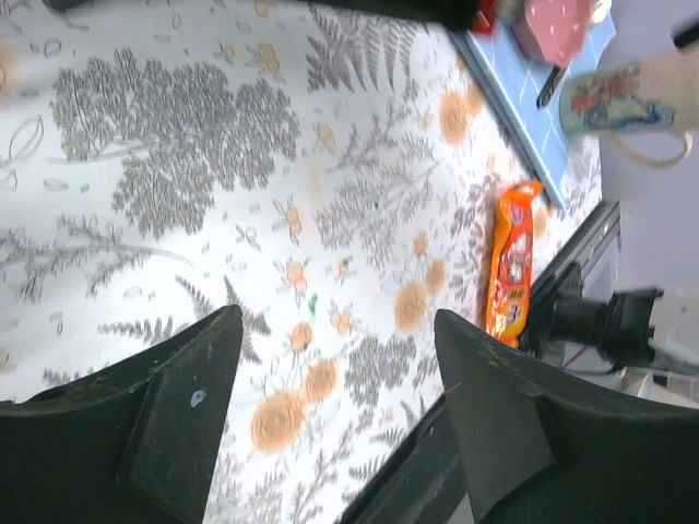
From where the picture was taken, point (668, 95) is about 444 mm away.
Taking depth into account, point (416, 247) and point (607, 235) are 518 mm apart.
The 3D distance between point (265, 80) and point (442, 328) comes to 185 mm.
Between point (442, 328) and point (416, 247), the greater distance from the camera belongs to point (416, 247).
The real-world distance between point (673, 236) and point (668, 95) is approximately 342 mm.
